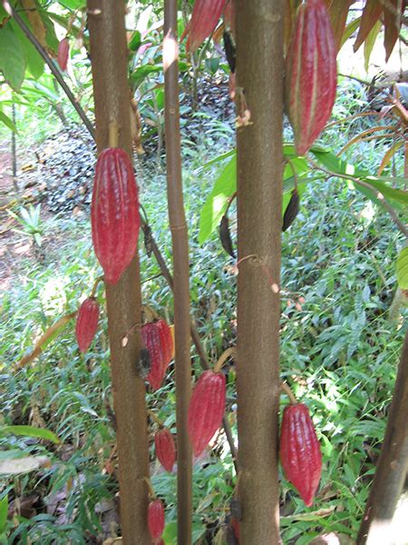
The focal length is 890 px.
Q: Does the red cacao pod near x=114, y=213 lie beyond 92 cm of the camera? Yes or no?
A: yes
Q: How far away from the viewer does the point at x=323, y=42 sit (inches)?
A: 43.7 in
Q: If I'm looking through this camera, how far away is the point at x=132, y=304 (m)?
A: 1.349 m
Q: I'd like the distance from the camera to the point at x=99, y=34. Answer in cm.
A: 122.2 cm
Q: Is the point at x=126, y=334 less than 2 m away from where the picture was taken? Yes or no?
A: yes
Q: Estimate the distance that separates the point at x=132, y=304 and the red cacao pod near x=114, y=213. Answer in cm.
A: 22.4 cm
